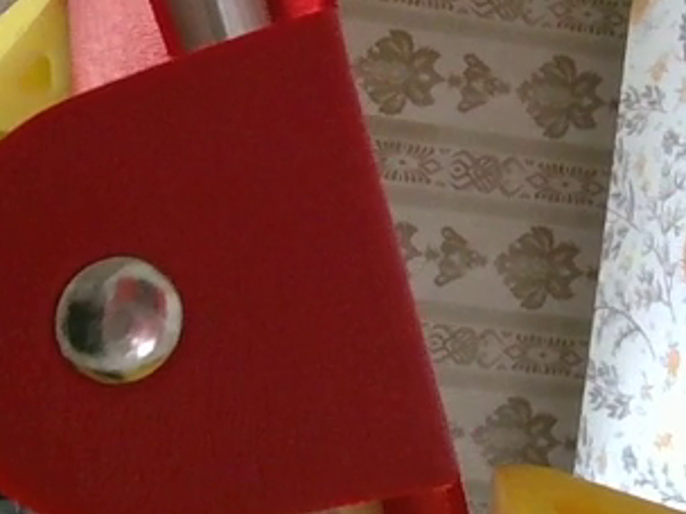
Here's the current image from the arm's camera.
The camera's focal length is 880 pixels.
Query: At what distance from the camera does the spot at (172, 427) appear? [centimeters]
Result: Roughly 8.0 cm.
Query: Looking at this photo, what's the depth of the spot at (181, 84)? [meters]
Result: Roughly 0.082 m.
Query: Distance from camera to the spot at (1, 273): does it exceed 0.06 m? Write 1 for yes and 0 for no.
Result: 1
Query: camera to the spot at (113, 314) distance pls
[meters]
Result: Roughly 0.081 m.
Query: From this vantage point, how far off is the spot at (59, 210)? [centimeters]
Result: Roughly 8.0 cm.
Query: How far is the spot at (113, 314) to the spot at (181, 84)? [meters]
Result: Roughly 0.022 m.
